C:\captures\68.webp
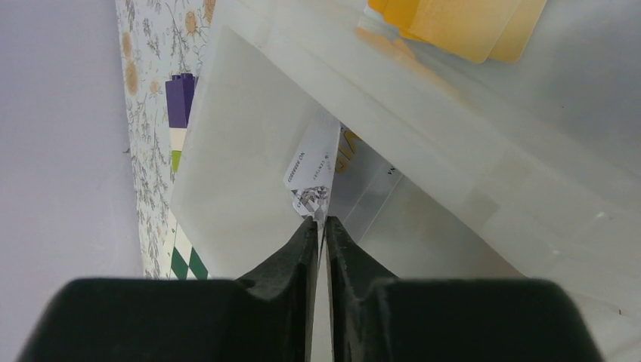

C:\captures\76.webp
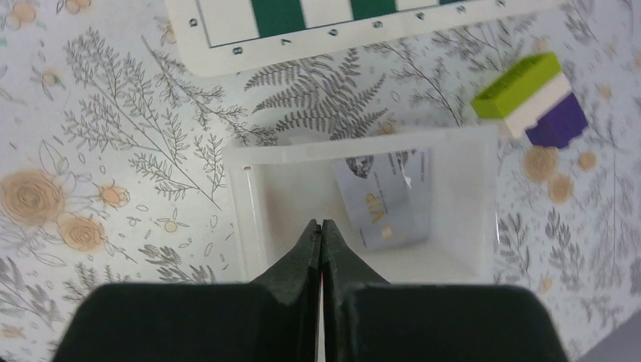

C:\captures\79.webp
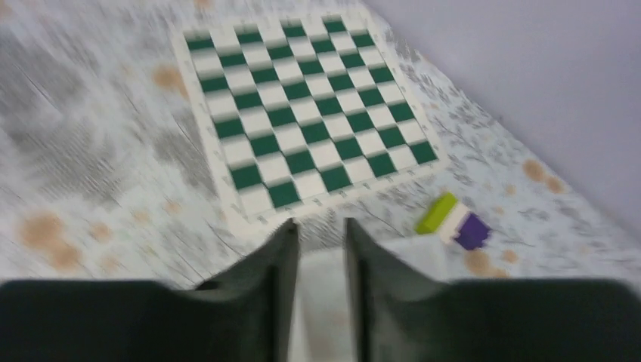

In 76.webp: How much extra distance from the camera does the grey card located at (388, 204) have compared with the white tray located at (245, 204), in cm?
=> roughly 5.5 centimeters
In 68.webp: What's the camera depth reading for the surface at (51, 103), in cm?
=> roughly 37.6 centimeters
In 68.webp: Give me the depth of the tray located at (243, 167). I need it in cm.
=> roughly 19.2 centimeters
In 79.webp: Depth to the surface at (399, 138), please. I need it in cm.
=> roughly 49.0 centimeters
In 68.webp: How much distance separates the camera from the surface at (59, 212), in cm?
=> roughly 39.7 centimeters
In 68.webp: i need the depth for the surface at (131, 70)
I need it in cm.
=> roughly 39.4 centimeters
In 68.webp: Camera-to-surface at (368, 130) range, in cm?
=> roughly 8.8 centimeters
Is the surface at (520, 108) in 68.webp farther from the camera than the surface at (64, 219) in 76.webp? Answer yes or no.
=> no
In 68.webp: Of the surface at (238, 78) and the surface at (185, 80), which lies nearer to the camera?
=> the surface at (238, 78)
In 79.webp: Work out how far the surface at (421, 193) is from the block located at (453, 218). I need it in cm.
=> roughly 6.0 centimeters
